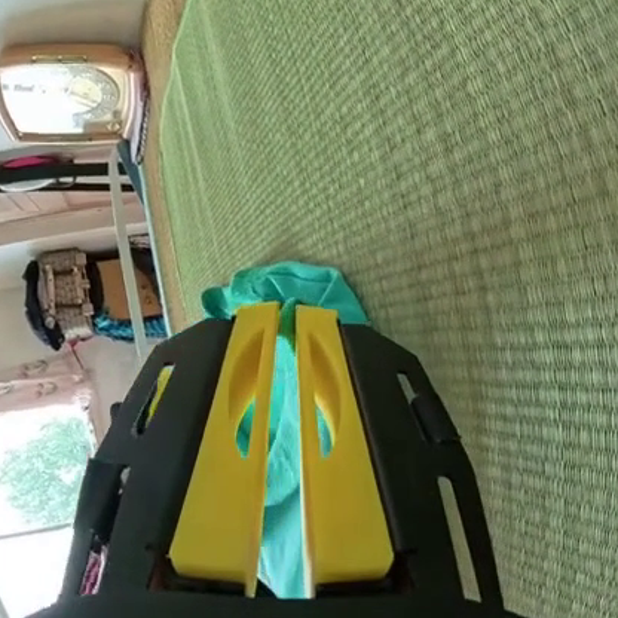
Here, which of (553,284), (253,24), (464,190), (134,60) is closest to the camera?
(553,284)

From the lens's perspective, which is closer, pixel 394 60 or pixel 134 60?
pixel 394 60

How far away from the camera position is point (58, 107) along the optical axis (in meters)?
0.834

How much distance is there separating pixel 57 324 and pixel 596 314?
2.371 m

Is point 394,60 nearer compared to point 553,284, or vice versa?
point 553,284

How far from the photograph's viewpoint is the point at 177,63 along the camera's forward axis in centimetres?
51.4

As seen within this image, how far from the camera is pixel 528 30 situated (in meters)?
0.112

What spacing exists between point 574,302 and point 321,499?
0.107m

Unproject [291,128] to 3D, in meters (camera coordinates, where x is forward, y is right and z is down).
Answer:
(0.279, -0.011, -0.127)

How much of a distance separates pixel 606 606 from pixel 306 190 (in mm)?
278

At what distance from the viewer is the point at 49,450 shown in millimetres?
2676

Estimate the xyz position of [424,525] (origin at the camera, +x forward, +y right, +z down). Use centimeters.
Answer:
(6.4, 2.0, 3.6)

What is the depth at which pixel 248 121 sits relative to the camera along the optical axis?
0.341m

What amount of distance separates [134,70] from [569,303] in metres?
0.915

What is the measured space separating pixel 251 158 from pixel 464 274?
0.250 m

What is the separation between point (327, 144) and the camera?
243 millimetres

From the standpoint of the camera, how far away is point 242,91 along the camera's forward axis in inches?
13.34

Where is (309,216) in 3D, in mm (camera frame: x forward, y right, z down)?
(280, 1, -63)

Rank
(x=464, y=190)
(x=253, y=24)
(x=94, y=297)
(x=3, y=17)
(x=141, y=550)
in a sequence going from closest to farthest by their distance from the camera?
1. (x=141, y=550)
2. (x=464, y=190)
3. (x=253, y=24)
4. (x=3, y=17)
5. (x=94, y=297)

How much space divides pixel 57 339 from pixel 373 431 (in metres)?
2.404

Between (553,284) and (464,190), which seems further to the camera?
(464,190)

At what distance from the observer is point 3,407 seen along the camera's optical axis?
2.353 m

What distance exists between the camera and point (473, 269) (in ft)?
0.526
